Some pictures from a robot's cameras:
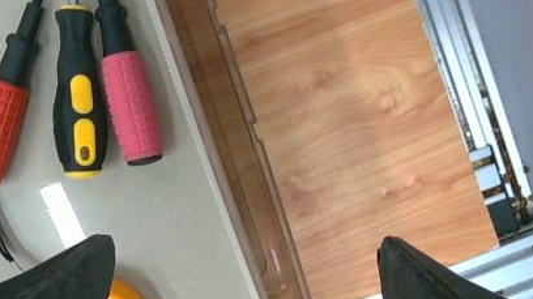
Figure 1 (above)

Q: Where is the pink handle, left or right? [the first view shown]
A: left
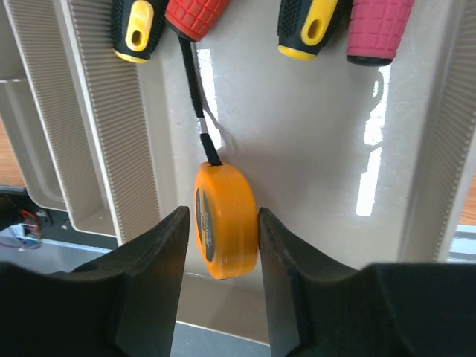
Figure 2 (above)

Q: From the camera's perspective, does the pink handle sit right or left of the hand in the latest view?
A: right
